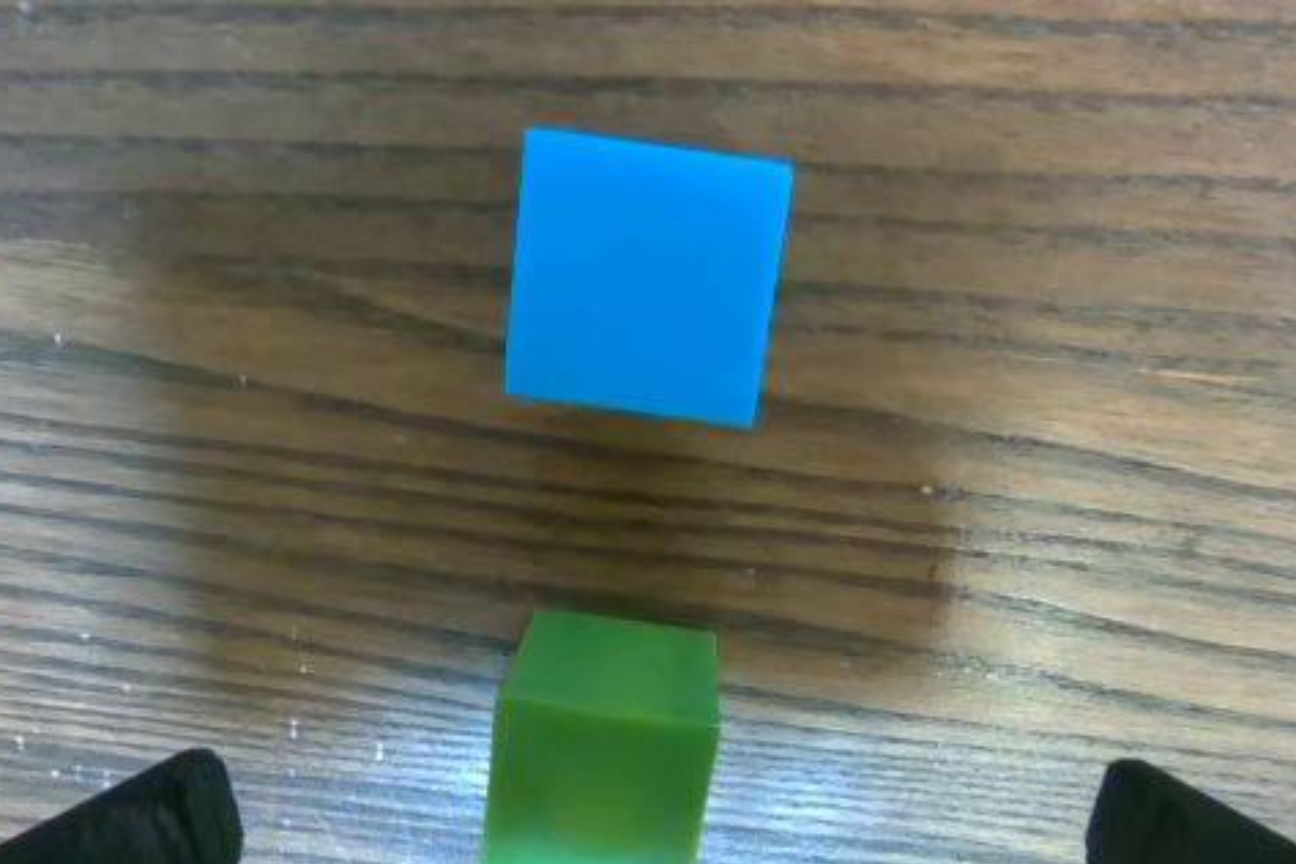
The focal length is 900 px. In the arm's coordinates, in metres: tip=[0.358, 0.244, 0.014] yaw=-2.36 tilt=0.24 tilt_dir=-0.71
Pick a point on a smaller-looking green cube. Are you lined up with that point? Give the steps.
Smaller-looking green cube: at (605, 712)
Going straight down, the gripper lands at: (663, 766)
Offset right in the picture ~ -0.006 m
Offset up in the picture ~ 0.006 m
Picture right, in the arm's axes = (cos(yaw), sin(yaw)) = (cos(-2.36), sin(-2.36)) = (-0.710, -0.704)
Picture up, in the arm's axes = (-sin(yaw), cos(yaw)) = (0.704, -0.710)
Move = offset right * picture right + offset up * picture up = -0.006 * (-0.710, -0.704) + 0.006 * (0.704, -0.710) = (0.008, 0.000) m
Goal = tip + move = (0.358, 0.244) + (0.008, 0.000) = (0.366, 0.244) m
Distance to move = sqrt(0.008**2 + 0.000**2) = 0.008 m
Lined up (within 0.02 m)? 0.008 < 0.02, so yes
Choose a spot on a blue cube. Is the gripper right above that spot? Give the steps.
Blue cube: at (649, 220)
Going straight down, the gripper lands at: (663, 766)
Offset right in the picture ~ -0.002 m
Offset up in the picture ~ 0.059 m
Picture right, in the arm's axes = (cos(yaw), sin(yaw)) = (cos(-2.36), sin(-2.36)) = (-0.710, -0.704)
Picture up, in the arm's axes = (-sin(yaw), cos(yaw)) = (0.704, -0.710)
Move = offset right * picture right + offset up * picture up = -0.002 * (-0.710, -0.704) + 0.059 * (0.704, -0.710) = (0.043, -0.040) m
Goal = tip + move = (0.358, 0.244) + (0.043, -0.040) = (0.401, 0.204) m
Distance to move = sqrt(0.043**2 + (-0.040)**2) = 0.059 m
Lined up (within 0.02 m)? 0.059 >= 0.02, so no
